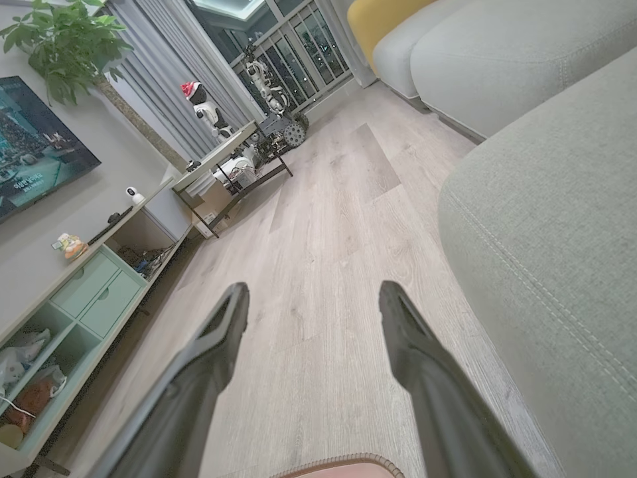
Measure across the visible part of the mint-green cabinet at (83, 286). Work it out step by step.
Actual size ≈ 33.5 cm
Endpoints: (63, 309), (109, 258)
Apparent size = sqrt((109 - 63)^2 + (309 - 258)^2) = 69 px
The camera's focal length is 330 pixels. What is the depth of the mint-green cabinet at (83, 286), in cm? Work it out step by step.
Depth = focal length * actual size / apparent size = 330 * 33.5 / 69 = 160.2 cm
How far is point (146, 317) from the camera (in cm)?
199.4
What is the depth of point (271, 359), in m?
0.964
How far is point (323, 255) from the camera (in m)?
1.242
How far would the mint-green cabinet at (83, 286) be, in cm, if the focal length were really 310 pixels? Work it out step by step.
Depth = focal length * actual size / apparent size = 310 * 33.5 / 69 = 150.5 cm
